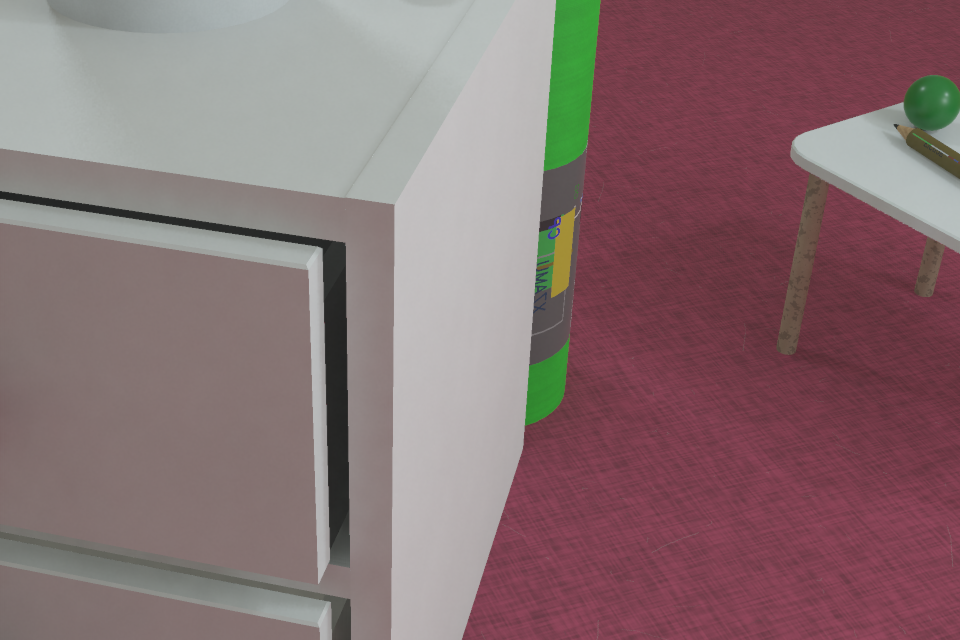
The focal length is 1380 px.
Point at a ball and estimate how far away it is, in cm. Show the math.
Pixel: (932, 102)
Endpoints: (932, 75), (932, 130)
Size in the image = 130 − 75 = 55 px
Actual size ≈ 3.0 cm
Distance from the camera = focal length × actual size / size in the image = 1380 × 3.0 / 55 = 75.3 cm
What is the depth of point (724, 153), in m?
1.049
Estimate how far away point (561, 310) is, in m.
0.730
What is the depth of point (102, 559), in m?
0.465
